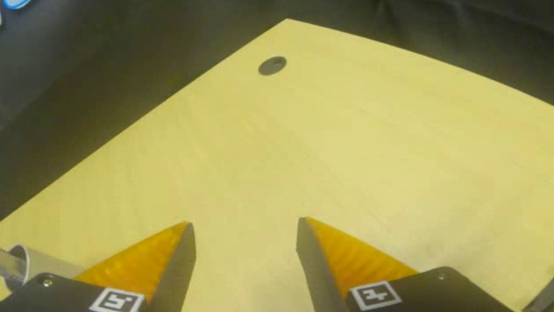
(1) Give me the range from the camera to the spot at pixel <458, 151>. In centimeters, please.
Solution: 24.6 cm
(2) How far back from the spot at pixel <101, 223> is the spot at pixel <65, 106> along the optical axis? In centimeters, please.
Solution: 8.2 cm
(3) Looking at this photo, what's the depth of the spot at pixel <84, 100>? In centimeters, please.
Solution: 45.1 cm
(4) Distance from camera: which is greater, the spot at pixel <253, 242> or the spot at pixel <66, 102>?
Solution: the spot at pixel <66, 102>
